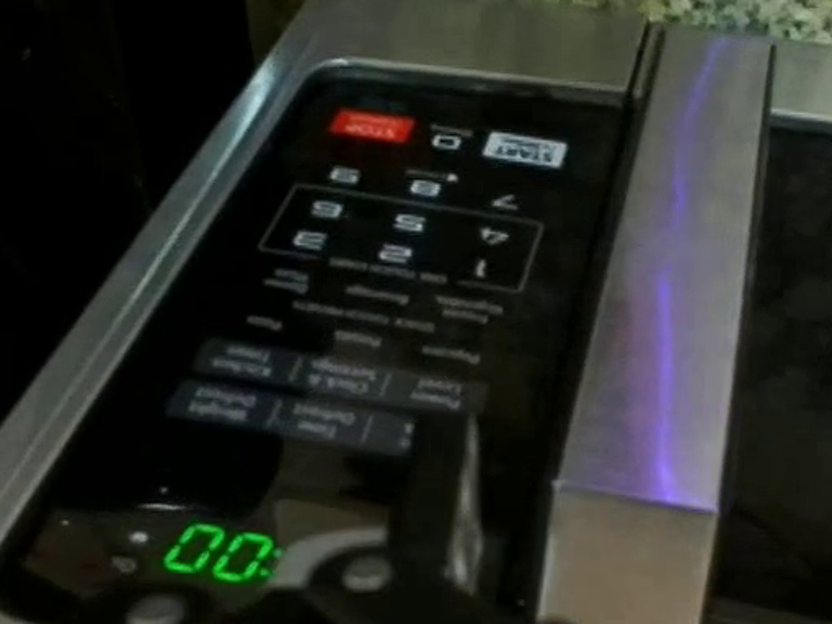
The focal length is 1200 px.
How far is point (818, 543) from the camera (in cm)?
21.5
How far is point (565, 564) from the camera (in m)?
0.174
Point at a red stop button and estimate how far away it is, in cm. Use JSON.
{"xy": [369, 129], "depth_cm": 29.9}
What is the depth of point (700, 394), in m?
0.186
